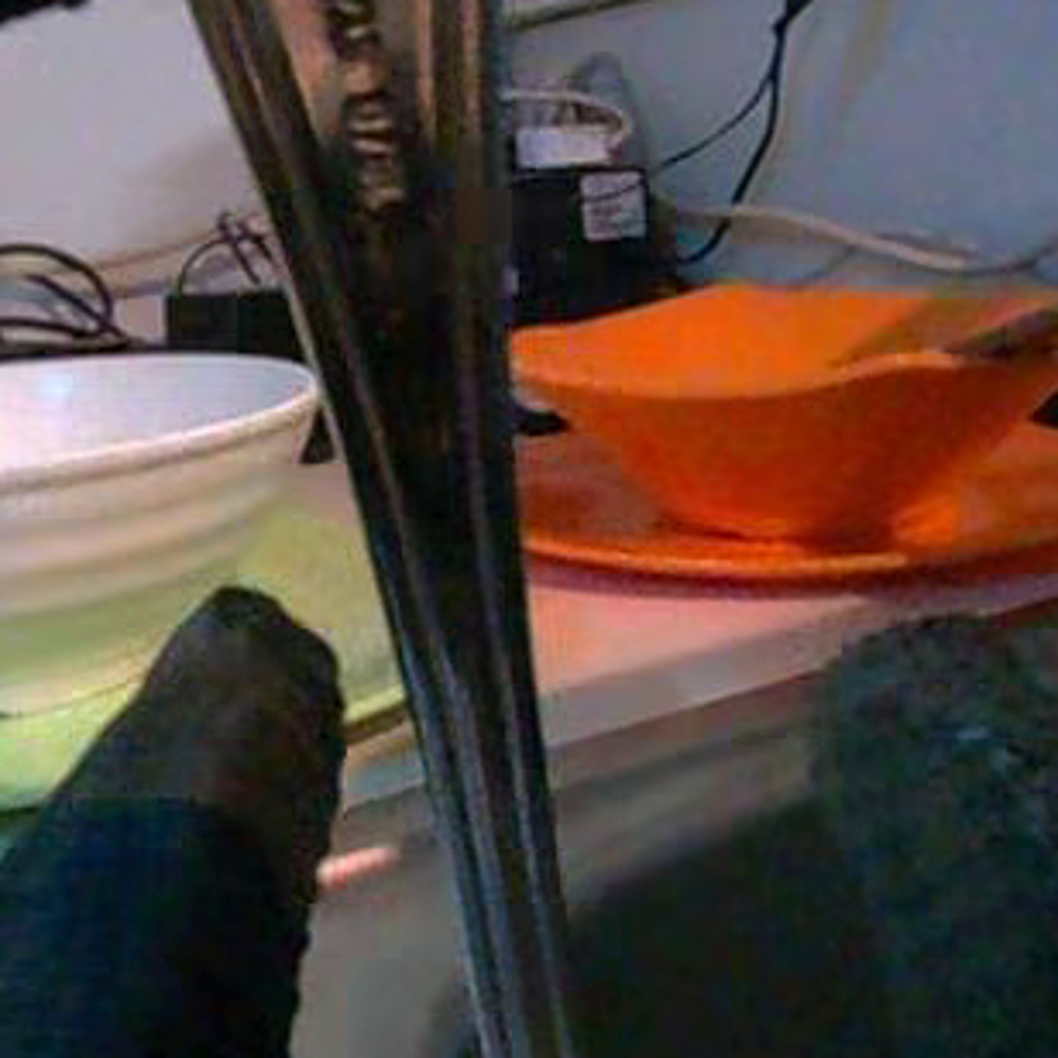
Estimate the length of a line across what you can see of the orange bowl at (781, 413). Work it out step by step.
Actual span ≈ 13.2 cm
Endpoints: (549, 408), (1023, 419)
Apparent span = √((1023 - 549)² + (419 - 408)²) = 474 px
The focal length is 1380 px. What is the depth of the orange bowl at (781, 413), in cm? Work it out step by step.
Distance from the camera = focal length × actual span / apparent span = 1380 × 13.2 / 474 = 38.4 cm
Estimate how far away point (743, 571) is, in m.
0.383
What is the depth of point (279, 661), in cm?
9.9
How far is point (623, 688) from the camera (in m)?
0.329
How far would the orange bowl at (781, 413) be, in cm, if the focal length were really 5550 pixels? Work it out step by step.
Distance from the camera = focal length × actual span / apparent span = 5550 × 13.2 / 474 = 154.6 cm
